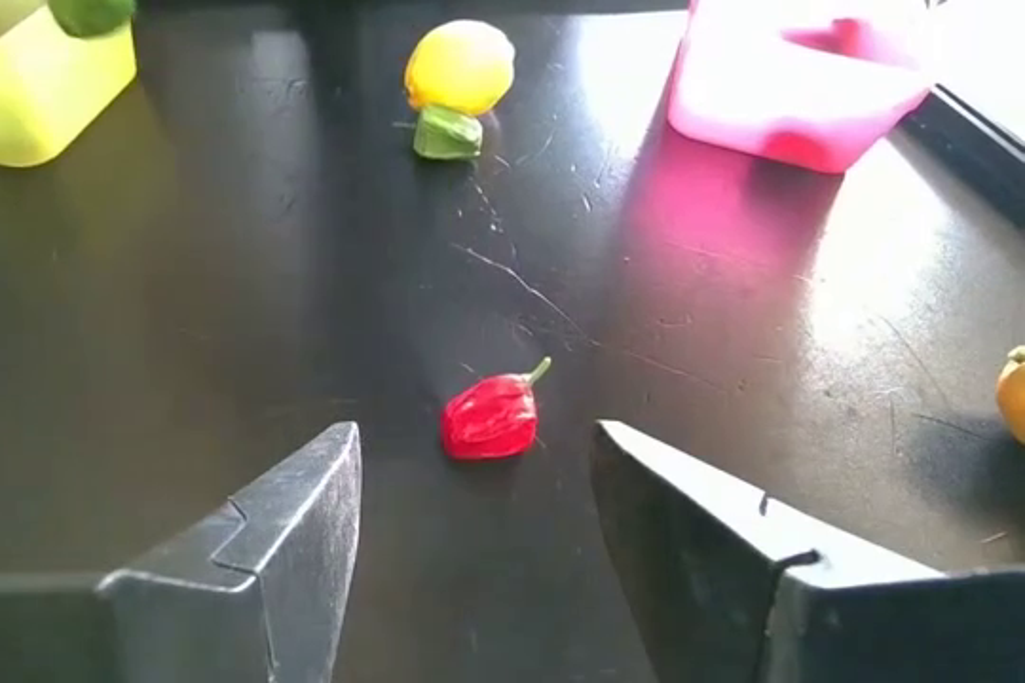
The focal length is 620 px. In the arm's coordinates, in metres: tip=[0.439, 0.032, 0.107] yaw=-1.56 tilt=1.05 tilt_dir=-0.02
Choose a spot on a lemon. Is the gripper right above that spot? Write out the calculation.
Lemon: pixel (458, 61)
Spot straight below the gripper: (443, 626)
Offset right in the picture ≈ 0.007 m
Offset up in the picture ≈ 0.270 m
Picture right, in the arm's axes = (cos(yaw), sin(yaw)) = (cos(-1.56), sin(-1.56)) = (0.011, -1.000)
Picture up, in the arm's axes = (-sin(yaw), cos(yaw)) = (1.000, 0.011)
Move = offset right × picture right + offset up × picture up = 0.007 × (0.011, -1.000) + 0.270 × (1.000, 0.011) = (0.270, -0.004) m
Goal = tip + move = (0.439, 0.032) + (0.270, -0.004) = (0.709, 0.028) m
Length of the move = √(0.270² + (-0.004)²) = 0.270 m
Lined up (within 0.02 m)? 0.270 ≥ 0.02, so no
